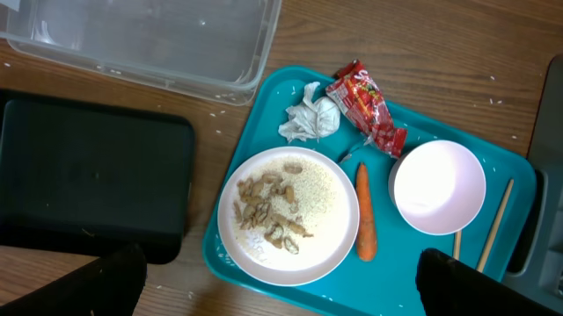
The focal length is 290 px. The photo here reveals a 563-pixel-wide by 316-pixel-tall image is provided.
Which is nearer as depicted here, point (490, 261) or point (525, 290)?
point (525, 290)

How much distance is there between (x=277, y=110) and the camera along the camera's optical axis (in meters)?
0.386

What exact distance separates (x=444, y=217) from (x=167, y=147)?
0.387 m

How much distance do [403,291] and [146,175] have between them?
396 millimetres

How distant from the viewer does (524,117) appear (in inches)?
16.11

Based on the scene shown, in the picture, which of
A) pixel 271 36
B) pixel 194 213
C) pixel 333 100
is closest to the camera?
pixel 271 36

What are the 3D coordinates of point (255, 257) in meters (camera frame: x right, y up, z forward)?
(-0.037, -0.135, 0.390)

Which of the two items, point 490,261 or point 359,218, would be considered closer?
point 359,218

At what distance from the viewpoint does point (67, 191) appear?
14.82 inches

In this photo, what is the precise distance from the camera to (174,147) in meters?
0.382

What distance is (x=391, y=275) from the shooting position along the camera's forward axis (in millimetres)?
408

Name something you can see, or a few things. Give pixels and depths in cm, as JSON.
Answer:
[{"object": "teal tray", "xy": [397, 281], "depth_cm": 40.8}]

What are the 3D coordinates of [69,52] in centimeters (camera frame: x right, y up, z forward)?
(-26.0, 13.0, 34.5)

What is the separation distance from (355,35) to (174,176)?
31.3 cm

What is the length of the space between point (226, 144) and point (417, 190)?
0.887ft

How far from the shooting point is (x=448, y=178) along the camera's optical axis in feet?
1.272

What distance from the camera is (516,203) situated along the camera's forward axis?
0.407 meters

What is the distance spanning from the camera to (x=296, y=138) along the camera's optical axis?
385mm
